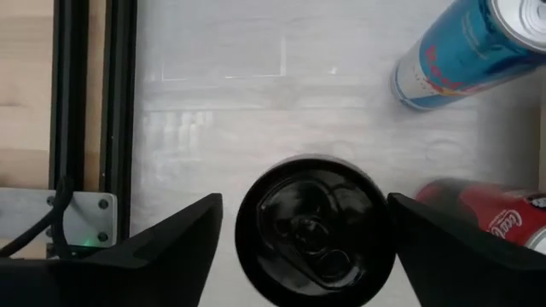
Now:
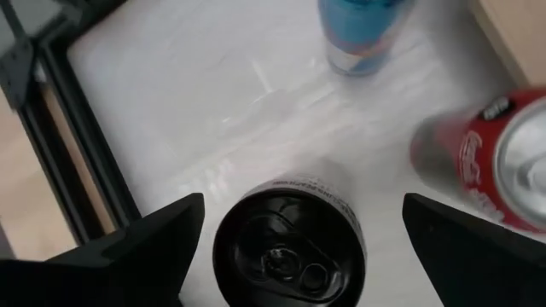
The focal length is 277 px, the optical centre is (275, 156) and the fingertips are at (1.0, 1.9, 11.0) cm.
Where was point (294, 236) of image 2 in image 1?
[336, 217]
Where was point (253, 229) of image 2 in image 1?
[297, 191]
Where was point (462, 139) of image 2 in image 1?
[500, 212]
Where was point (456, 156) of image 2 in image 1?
[485, 223]
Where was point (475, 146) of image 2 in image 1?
[512, 223]
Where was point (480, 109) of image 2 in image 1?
[527, 195]
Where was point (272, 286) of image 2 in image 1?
[289, 254]
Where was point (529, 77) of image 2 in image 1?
out of view
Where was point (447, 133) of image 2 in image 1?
[478, 200]
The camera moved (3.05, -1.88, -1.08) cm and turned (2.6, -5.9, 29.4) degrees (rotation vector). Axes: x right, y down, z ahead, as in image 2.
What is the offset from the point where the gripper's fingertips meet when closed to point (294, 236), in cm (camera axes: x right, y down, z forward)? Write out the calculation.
Match in image 1: (336, 217)
Lens distortion: small
Corrected for the turn = (336, 217) rotated by (-2.6, 5.9, -29.4) degrees = (393, 185)
Shift in x = 393 - 294 = 99 px
Pixels from centre = 393 - 275 = 118 px
Depth = (focal length × move right - pixels from centre × move ahead) / shift = (277 × 3.05 - 118 × (-1.08)) / 99 = (844.85 - (-127.44)) / 99 = 972.29 / 99 = 9.8 cm
Right of the camera = (x - centre x) × depth / focal length = (294 - 275) × 9.8 / 277 = 0.7 cm
Down from the camera = (y - centre y) × depth / focal length = (236 - 156) × 9.8 / 277 = 2.8 cm
From the fingertips = (right, down, depth) - fingertips = (0.7, 2.8, 9.8) - (1.0, 1.9, 11.0) = (-0.3, 0.9, -1.2) cm
Between the fingers? yes
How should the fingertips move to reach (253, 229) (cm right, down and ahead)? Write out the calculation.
Match in image 1: (297, 191)
Lens distortion: small
Corrected for the turn = (297, 191) rotated by (-2.6, 5.9, -29.4) degrees = (343, 181)
Shift in x = 343 - 253 = 90 px
Pixels from centre = 343 - 275 = 68 px
Depth = (focal length × move right - pixels from centre × move ahead) / shift = (277 × 3.05 - 68 × (-1.08)) / 90 = (844.85 - (-73.44)) / 90 = 918.29 / 90 = 10.2 cm
Right of the camera = (x - centre x) × depth / focal length = (253 - 275) × 10.2 / 277 = -0.8 cm
Down from the camera = (y - centre y) × depth / focal length = (229 - 156) × 10.2 / 277 = 2.7 cm
From the fingertips = (right, down, depth) - fingertips = (-0.8, 2.7, 10.2) - (1.0, 1.9, 11.0) = (-1.8, 0.8, -0.8) cm
Between the fingers? yes
